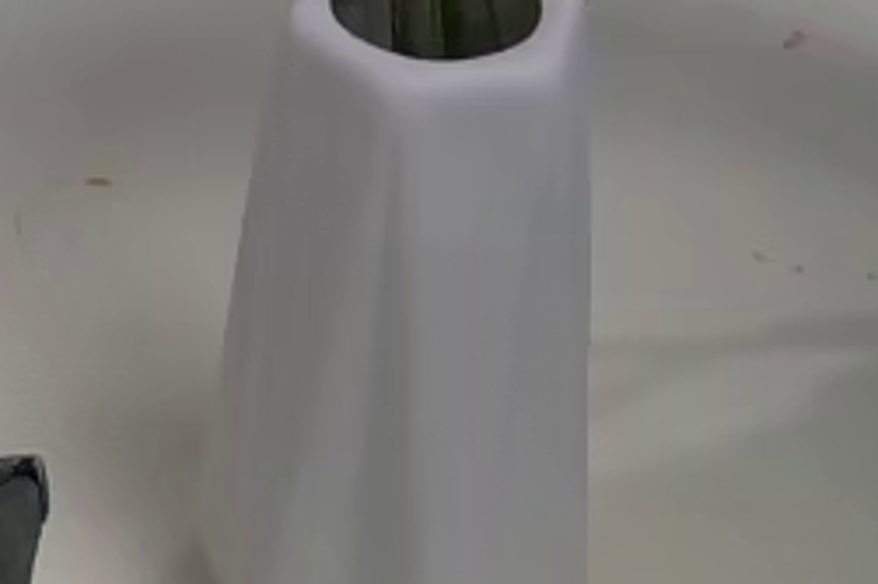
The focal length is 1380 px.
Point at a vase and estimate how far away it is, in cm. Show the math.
Position in the image: (400, 438)
Endpoints: (228, 330), (588, 335)
Size in the image = √((588 - 228)² + (335 - 330)²) = 360 px
Real size ≈ 6.0 cm
Distance = focal length · real size / size in the image = 1380 · 6.0 / 360 = 23.0 cm
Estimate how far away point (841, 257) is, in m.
0.36
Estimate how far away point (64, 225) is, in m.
0.35
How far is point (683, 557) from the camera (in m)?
0.29
